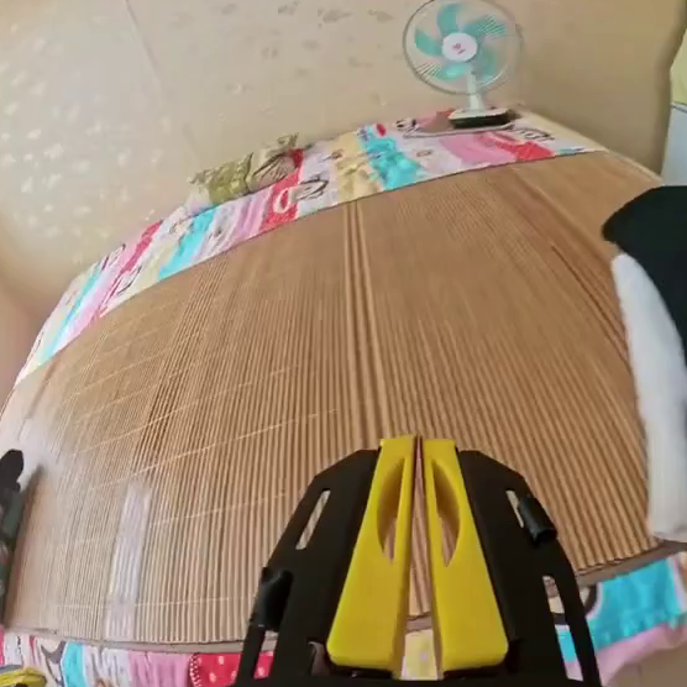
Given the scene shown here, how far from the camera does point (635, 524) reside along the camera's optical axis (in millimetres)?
212

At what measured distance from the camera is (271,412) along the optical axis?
1.574 feet

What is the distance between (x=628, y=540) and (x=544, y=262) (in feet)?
1.447

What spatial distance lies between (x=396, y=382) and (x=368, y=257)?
0.326 meters

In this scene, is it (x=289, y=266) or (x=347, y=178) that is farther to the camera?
(x=347, y=178)

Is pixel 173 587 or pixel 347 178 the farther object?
pixel 347 178

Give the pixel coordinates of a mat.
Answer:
(342, 366)

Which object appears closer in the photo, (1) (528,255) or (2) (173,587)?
(2) (173,587)

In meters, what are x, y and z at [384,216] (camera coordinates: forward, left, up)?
(0.789, -0.084, 0.291)

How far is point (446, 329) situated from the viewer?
471 millimetres

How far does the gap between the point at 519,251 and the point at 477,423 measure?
35.3cm

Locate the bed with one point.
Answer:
(677, 586)

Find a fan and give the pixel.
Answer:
(459, 51)

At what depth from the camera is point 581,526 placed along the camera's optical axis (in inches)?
9.19

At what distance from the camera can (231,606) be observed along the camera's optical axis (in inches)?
11.89

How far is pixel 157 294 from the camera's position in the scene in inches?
38.88

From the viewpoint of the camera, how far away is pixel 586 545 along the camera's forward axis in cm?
22.0

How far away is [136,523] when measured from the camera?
0.432 meters

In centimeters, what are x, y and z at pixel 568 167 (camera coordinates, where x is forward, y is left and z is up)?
(75.4, -54.0, 50.6)

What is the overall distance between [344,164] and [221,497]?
1171mm
